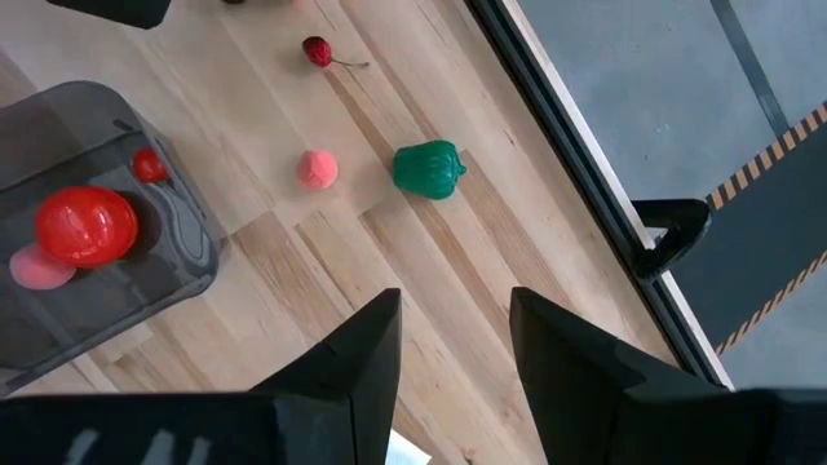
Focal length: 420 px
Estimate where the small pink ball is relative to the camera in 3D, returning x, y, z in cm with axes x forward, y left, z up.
[32.2, 8.0, 5.0]
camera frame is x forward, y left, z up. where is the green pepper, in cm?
[32.6, -0.6, 5.1]
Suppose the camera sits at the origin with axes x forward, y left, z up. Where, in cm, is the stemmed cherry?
[32.6, 8.1, 14.2]
